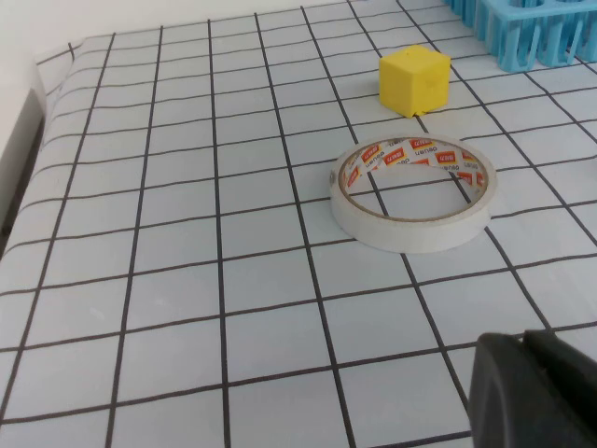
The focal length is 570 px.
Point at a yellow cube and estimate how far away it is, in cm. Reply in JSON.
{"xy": [415, 72], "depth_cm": 39.0}
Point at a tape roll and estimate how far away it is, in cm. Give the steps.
Pixel: (390, 233)
Endpoints: (331, 193), (493, 193)
Span in the image = 493 - 331 = 162 px
True span ≈ 8.8 cm
Depth = focal length * true span / span in the image = 570 * 8.8 / 162 = 31.0 cm
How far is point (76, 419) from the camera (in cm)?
24.4
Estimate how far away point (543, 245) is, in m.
0.301
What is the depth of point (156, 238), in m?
0.334
